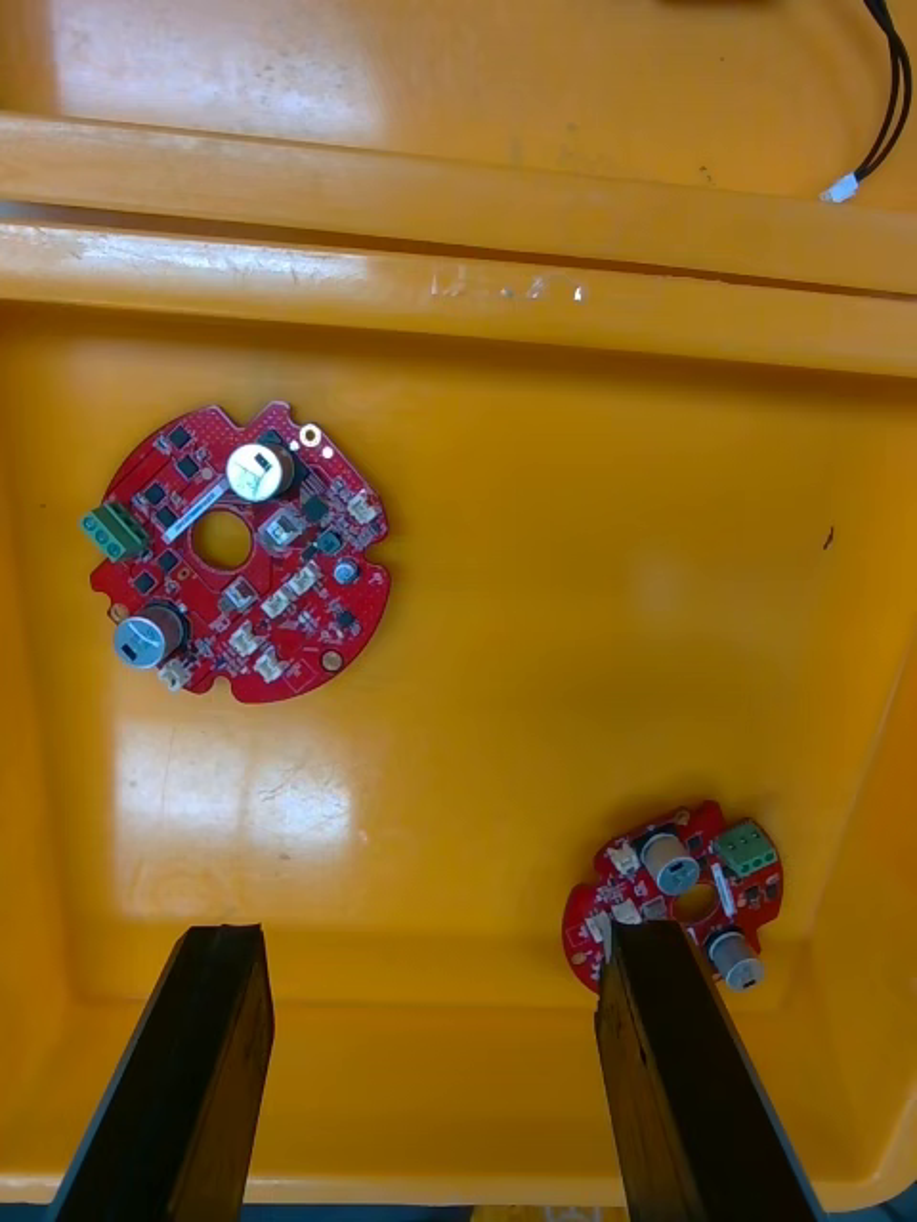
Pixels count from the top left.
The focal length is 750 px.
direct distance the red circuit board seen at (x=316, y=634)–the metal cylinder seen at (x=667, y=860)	5.7 in
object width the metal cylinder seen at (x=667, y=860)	0.5 in
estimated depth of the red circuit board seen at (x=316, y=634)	9.2 in
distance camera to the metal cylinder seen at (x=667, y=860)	10.3 in
